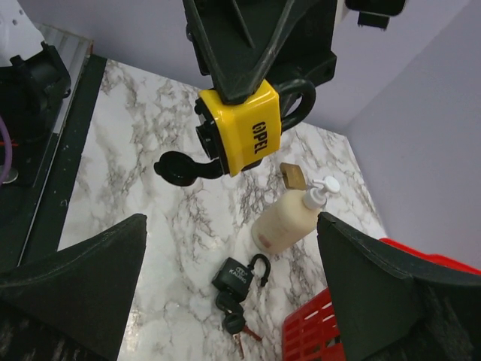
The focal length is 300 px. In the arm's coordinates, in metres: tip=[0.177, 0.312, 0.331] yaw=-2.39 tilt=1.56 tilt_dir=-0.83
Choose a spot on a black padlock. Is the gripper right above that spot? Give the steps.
Black padlock: at (239, 277)
Going straight down, the gripper lands at: (115, 339)
Offset right in the image ≈ 0.156 m
Offset up in the image ≈ 0.098 m
Image right, in the arm's axes = (cos(yaw), sin(yaw)) = (cos(-2.39), sin(-2.39)) = (-0.731, -0.683)
Image up, in the arm's axes = (-sin(yaw), cos(yaw)) = (0.683, -0.731)
Move = offset right × image right + offset up × image up = 0.156 × (-0.731, -0.683) + 0.098 × (0.683, -0.731) = (-0.047, -0.178) m
New position = tip + move = (0.177, 0.312) + (-0.047, -0.178) = (0.130, 0.134) m
Distance to move = √((-0.047)² + (-0.178)²) = 0.184 m
Lined up (within 0.02 m)? 0.184 ≥ 0.02, so no
